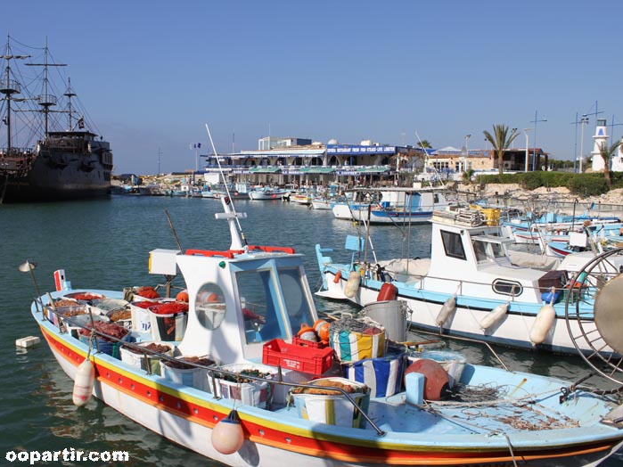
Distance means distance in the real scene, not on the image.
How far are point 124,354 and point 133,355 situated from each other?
1.21 ft

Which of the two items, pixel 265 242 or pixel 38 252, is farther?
pixel 265 242

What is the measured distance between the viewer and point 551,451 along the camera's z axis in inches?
259

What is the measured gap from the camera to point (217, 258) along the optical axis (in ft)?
29.8

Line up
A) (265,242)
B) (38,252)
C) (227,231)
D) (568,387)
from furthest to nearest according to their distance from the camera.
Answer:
(227,231)
(265,242)
(38,252)
(568,387)

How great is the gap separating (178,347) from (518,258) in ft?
47.5

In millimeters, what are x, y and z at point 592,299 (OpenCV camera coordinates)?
(7553, 1787, 15093)

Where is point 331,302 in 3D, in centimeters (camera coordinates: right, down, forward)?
(71, 250, 2028)

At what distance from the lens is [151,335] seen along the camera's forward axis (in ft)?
36.7

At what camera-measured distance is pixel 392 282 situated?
59.8 ft

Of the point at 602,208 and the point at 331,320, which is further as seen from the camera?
the point at 602,208

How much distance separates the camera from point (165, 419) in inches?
350

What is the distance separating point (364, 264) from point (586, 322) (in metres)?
7.32

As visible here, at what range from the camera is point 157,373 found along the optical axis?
9312 millimetres

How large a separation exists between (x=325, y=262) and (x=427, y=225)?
113ft

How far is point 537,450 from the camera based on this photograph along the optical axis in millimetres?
6550

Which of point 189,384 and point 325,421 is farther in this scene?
point 189,384

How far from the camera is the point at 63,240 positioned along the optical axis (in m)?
36.9

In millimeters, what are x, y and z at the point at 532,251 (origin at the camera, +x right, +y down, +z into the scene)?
(11765, 974, 29859)

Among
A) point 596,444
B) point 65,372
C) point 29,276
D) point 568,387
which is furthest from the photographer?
point 29,276

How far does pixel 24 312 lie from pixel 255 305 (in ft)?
39.8

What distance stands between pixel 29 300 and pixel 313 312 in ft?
45.0

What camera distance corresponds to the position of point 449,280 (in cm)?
1630
